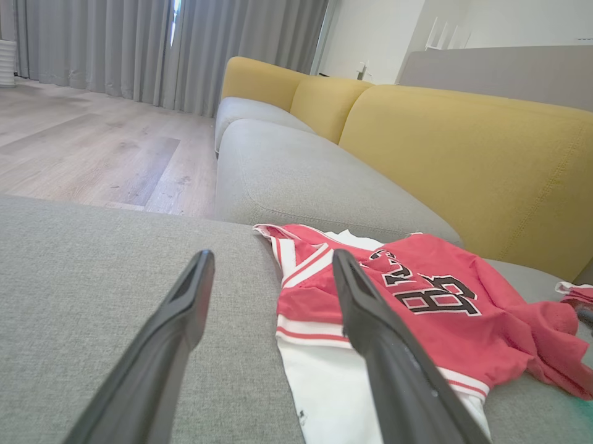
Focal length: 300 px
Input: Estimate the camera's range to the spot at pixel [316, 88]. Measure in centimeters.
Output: 214.3 centimeters
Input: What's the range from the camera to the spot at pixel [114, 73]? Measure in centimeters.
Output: 299.7 centimeters
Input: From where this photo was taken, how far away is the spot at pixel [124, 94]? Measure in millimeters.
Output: 3099 millimeters
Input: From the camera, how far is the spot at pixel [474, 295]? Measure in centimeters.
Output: 32.3 centimeters
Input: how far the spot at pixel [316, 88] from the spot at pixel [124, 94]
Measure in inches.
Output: 87.7 inches
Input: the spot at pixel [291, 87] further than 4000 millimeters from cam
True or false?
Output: False
